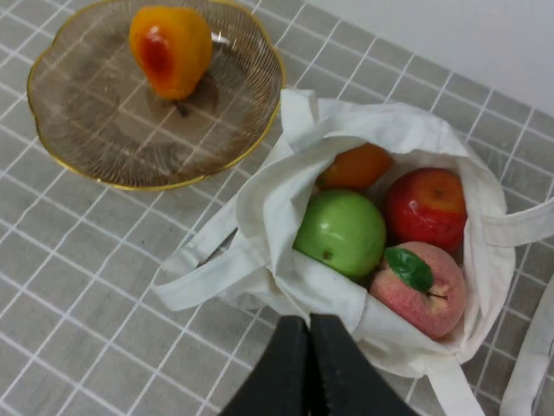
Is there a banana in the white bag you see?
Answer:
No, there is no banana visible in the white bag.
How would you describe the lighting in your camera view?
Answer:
Rather dim and soft
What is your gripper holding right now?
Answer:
Nothing
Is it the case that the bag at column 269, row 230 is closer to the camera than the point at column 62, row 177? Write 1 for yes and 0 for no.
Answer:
1
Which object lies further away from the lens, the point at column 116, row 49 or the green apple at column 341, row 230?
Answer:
The farther one is the point at column 116, row 49.
